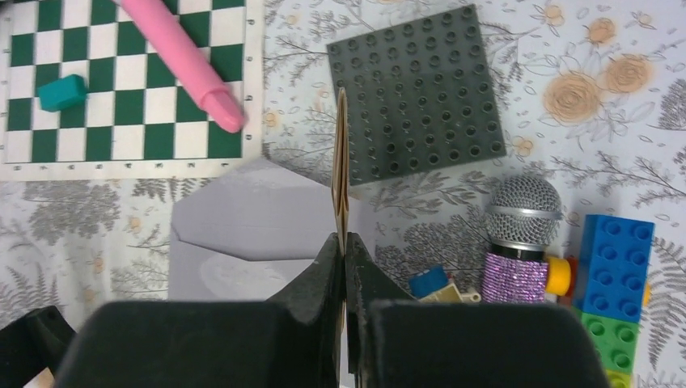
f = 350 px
**I'd like the distance from the camera to the teal block seen at (x=63, y=93). In millimeters, please. Just the number.**
363

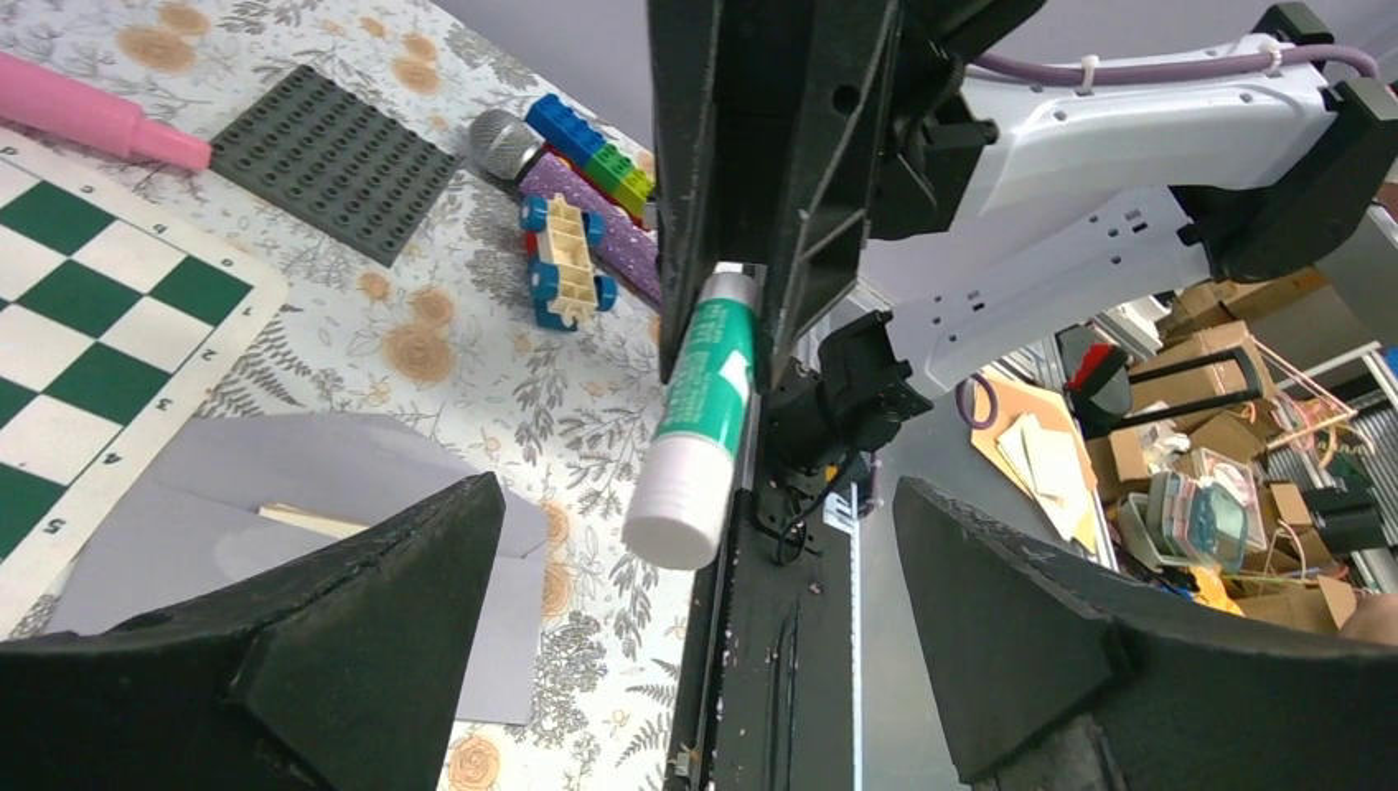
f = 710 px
**I'd like the distance from the camera to the light grey envelope. In millimeters, please. Just the number.**
339

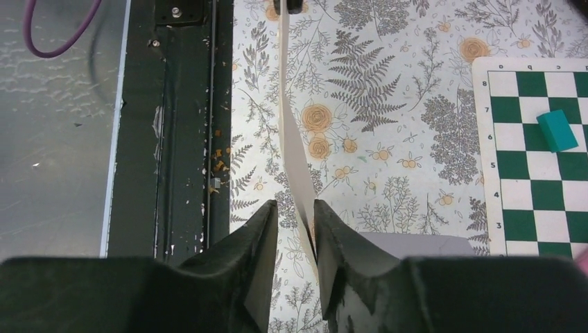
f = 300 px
**I'd like the distance from the camera to the teal block. In millimeters, please. Just the number.**
366

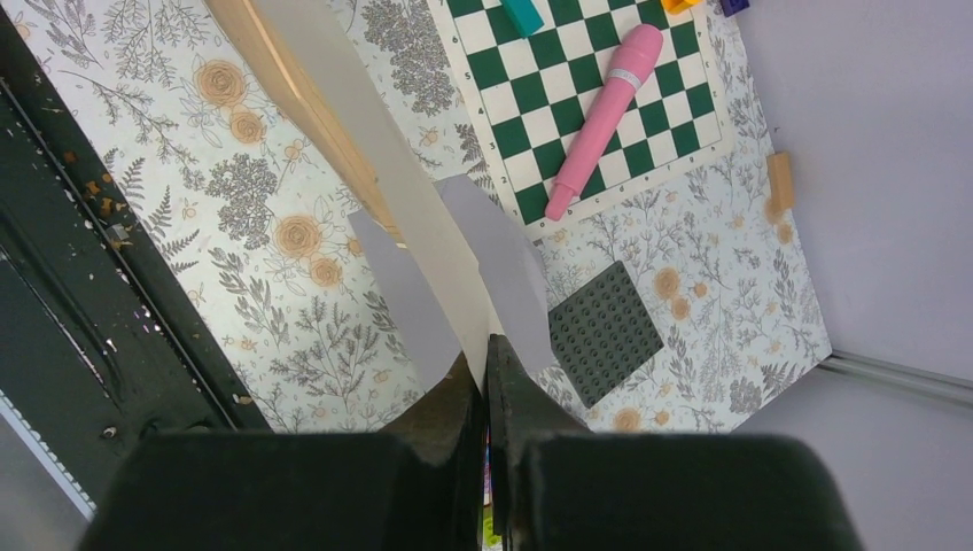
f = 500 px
**I'd like the distance from the camera to the dark grey studded plate. In millimeters, please. Just the number.**
592

